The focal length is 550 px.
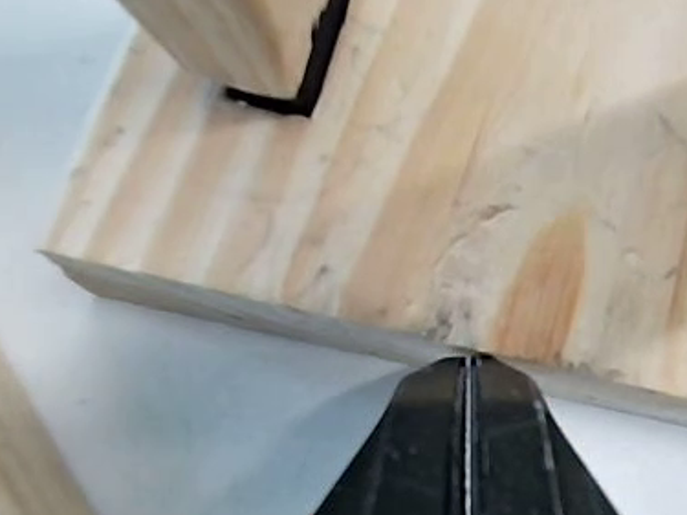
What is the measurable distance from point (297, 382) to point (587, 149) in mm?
73

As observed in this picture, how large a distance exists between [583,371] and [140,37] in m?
0.10

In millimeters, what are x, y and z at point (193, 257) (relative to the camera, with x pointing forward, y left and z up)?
(99, 24, 0)

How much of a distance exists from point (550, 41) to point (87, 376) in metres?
0.11

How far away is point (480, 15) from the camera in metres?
0.11

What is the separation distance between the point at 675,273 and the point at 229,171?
82mm

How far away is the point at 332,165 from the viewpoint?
10.3 centimetres

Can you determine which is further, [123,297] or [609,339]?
[123,297]

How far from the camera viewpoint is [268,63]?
9.3cm

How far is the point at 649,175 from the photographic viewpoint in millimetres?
101

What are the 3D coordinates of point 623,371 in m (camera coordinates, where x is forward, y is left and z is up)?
(0.090, -0.049, -0.020)

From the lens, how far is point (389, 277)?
0.10 m

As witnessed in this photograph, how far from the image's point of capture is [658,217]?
98mm

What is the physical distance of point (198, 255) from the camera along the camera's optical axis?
0.10 m

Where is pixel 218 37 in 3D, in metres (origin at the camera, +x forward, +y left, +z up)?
(0.091, 0.017, 0.031)

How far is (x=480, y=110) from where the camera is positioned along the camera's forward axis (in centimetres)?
10.5

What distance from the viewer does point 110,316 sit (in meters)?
0.12

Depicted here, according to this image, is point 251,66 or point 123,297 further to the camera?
point 123,297

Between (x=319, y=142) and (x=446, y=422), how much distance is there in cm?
5.7
